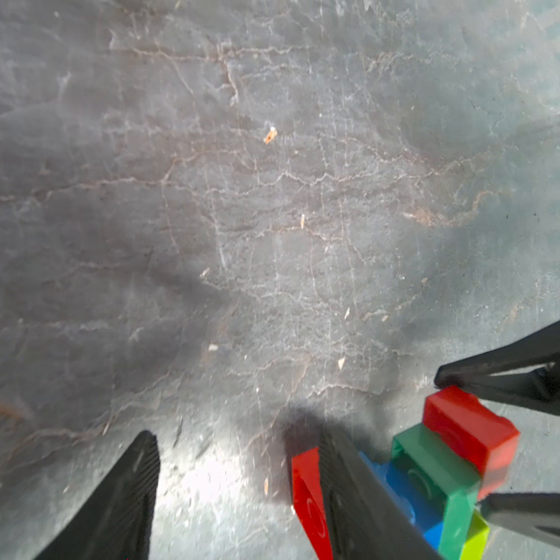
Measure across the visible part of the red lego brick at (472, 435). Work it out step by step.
Physical span ≈ 2.6 cm
Endpoints: (452, 450), (499, 416)
Span in the image = √((499 - 452)² + (450 - 416)²) = 58 px
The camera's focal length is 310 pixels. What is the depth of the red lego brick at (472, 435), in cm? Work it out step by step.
Depth = focal length × physical span / span in the image = 310 × 2.6 / 58 = 13.9 cm
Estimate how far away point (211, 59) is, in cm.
12.5
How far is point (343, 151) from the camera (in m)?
0.17
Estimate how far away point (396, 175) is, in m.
0.19
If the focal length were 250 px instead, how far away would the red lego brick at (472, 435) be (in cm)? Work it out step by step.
Depth = focal length × physical span / span in the image = 250 × 2.6 / 58 = 11.2 cm
